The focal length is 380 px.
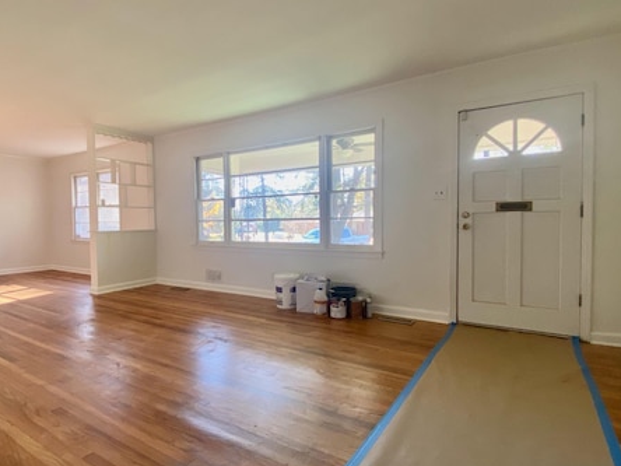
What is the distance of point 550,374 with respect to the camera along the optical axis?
2677 millimetres

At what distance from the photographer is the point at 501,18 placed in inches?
113

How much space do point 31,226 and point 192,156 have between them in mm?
4673

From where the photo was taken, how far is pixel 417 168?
3.94m

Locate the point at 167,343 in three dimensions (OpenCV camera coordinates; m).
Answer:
(-1.25, 0.95, 3.10)

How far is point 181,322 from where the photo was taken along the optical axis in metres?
3.72

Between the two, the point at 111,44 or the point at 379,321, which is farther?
the point at 379,321

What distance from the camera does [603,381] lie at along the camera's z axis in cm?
260

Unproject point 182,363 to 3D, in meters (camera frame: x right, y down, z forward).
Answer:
(-0.97, 0.97, 2.69)

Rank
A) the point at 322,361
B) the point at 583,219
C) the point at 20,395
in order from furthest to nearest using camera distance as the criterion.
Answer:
the point at 583,219
the point at 322,361
the point at 20,395

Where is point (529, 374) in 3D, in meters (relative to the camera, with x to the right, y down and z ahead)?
(1.41, 0.93, 2.67)

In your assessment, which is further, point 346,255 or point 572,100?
point 346,255

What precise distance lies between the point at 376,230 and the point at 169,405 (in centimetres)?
277

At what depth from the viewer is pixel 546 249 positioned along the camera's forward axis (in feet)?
11.5

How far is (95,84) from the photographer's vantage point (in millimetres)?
3591

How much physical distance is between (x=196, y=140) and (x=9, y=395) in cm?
413

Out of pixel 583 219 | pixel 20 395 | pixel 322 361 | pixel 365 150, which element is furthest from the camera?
pixel 365 150

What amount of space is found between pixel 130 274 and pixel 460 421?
504 centimetres

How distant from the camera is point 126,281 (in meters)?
5.49

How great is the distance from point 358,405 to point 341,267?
2.31m

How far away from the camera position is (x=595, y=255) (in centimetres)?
336

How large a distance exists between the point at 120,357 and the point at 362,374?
1827 mm

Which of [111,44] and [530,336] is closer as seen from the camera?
[111,44]
